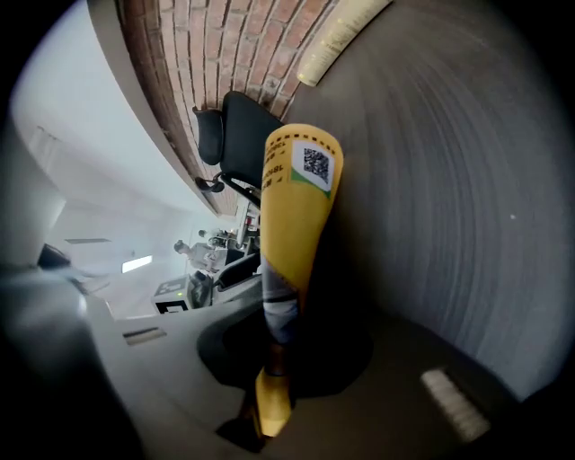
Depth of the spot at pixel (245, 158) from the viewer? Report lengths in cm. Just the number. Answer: 63.6
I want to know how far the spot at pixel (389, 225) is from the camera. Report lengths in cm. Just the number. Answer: 6.2
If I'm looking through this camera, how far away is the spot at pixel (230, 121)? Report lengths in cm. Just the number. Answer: 46.3
